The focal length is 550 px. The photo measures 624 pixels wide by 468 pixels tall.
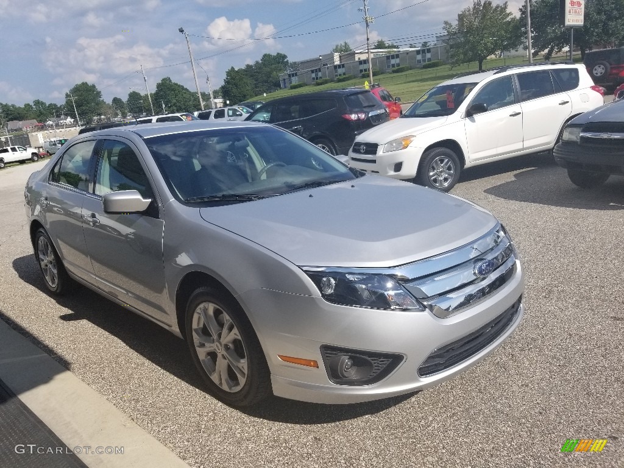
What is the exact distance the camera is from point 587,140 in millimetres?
6859

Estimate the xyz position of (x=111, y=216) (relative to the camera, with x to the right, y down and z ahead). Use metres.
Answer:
(-1.42, -0.12, 3.87)

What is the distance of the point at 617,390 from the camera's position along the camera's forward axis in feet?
9.77

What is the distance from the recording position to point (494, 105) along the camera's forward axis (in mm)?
8797

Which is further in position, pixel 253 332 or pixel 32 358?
pixel 32 358

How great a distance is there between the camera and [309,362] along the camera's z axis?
105 inches

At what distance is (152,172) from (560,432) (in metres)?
2.81

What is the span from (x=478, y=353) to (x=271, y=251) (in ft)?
3.98

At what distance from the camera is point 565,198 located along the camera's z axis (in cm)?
724

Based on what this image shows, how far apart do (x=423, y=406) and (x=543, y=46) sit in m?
69.4

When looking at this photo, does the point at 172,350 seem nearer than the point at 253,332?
No

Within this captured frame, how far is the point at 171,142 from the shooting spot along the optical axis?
3896 mm

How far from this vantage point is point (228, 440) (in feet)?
9.47

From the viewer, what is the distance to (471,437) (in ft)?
8.90

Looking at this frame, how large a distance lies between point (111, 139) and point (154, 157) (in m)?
0.74

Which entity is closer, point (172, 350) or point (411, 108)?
point (172, 350)

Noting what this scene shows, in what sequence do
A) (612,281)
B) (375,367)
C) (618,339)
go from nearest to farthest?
(375,367) → (618,339) → (612,281)

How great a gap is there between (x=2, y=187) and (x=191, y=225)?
62.7 ft

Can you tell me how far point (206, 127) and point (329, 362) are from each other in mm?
2331

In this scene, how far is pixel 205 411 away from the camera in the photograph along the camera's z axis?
10.4ft

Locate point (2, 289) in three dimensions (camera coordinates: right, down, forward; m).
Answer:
(-3.39, 0.60, 5.99)

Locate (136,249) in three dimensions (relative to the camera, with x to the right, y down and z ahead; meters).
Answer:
(-1.15, 0.10, 3.59)

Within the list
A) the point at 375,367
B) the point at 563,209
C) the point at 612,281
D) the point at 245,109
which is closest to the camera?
the point at 375,367
